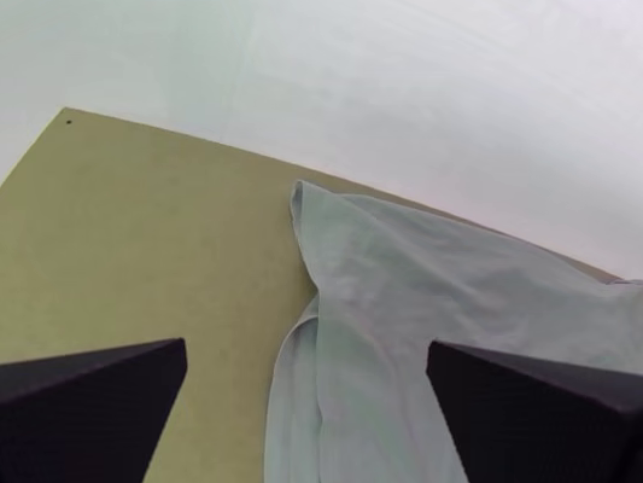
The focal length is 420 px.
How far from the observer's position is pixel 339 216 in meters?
0.441

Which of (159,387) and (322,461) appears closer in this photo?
(159,387)

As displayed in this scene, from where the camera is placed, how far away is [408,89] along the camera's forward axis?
1.389 feet

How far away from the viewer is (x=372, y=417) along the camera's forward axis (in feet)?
1.038

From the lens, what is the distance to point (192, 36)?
378 millimetres

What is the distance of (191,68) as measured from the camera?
40.7 centimetres

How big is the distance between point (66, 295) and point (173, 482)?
169 mm

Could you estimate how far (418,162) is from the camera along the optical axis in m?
0.494

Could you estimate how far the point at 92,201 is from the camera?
353mm

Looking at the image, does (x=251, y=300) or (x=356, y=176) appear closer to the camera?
(x=251, y=300)

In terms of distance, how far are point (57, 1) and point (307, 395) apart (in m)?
0.472

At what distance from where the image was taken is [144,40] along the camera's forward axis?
0.378 m

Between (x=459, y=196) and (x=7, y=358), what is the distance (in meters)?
0.528

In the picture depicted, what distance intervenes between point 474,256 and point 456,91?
196mm

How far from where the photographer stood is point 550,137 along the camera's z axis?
454 millimetres

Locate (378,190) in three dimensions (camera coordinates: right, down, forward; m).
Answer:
(0.072, -0.065, 0.524)

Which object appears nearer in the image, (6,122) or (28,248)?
(28,248)

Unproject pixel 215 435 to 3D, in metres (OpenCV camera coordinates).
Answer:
(-0.075, 0.138, 0.268)

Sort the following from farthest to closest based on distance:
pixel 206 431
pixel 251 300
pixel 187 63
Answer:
1. pixel 187 63
2. pixel 251 300
3. pixel 206 431

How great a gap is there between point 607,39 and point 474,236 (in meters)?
0.302

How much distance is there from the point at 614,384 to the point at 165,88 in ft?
1.554

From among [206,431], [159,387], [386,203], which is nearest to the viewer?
[159,387]

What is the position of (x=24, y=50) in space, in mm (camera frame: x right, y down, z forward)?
(-354, -232, 367)
